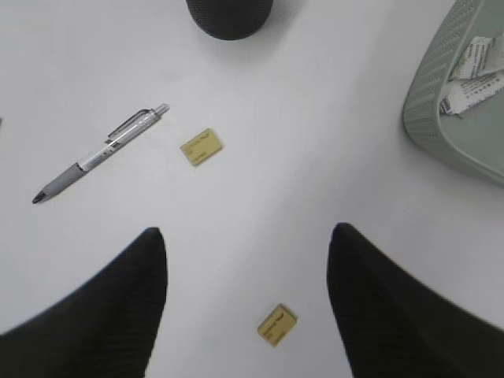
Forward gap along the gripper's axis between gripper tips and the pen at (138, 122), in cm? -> 23.7 cm
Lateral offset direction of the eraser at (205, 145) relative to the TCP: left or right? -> left
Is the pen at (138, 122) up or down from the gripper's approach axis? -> down
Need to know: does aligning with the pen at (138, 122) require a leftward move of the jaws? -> yes
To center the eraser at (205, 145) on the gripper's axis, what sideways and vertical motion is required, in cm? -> 3.5 cm left, 4.6 cm down
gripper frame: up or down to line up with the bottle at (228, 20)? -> up
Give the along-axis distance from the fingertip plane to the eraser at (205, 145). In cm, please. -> 22.7 cm
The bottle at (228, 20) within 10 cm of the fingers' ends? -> no
